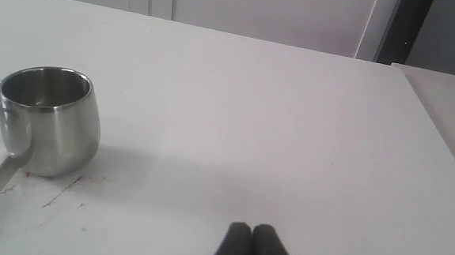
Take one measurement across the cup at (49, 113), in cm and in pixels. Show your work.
Physical size ~ 9.8 cm
Endpoints: (49, 67), (49, 176)
Size in pixels = 176 - 67 = 109 px
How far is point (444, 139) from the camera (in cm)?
55.6
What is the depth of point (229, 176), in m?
0.41
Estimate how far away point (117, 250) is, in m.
0.31
